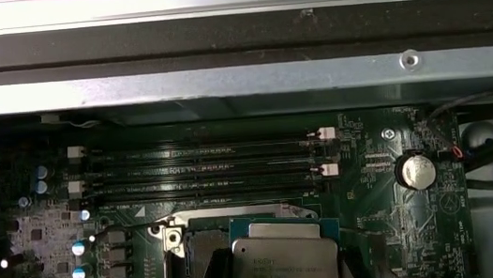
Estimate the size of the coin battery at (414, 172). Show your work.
Physical span: about 2.3 cm
Opposite edges: (395, 172), (436, 172)
Apparent span = 436 - 395 = 41 px
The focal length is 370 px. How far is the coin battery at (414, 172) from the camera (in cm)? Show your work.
Distance = focal length * physical span / apparent span = 370 * 2.3 / 41 = 20.8 cm
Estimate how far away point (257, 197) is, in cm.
22.6
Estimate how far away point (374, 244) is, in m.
0.221
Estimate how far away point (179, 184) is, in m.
0.229
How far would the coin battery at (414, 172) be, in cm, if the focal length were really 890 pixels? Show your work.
Distance = focal length * physical span / apparent span = 890 * 2.3 / 41 = 49.9 cm
